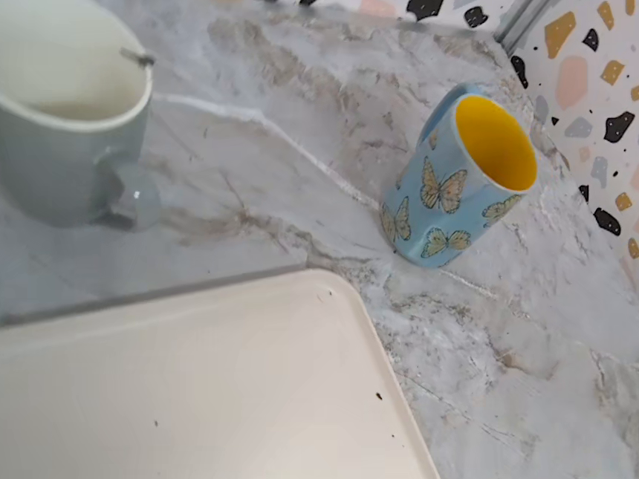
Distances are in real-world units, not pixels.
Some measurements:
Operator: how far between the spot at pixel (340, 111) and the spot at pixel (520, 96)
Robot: 30.7 cm
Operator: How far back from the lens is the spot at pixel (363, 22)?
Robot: 59.7 cm
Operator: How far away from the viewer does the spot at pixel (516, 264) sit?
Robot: 50.6 cm
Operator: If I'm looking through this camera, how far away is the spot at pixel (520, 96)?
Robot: 67.6 cm
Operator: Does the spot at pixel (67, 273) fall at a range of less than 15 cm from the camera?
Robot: no
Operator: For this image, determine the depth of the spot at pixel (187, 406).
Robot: 30.8 cm
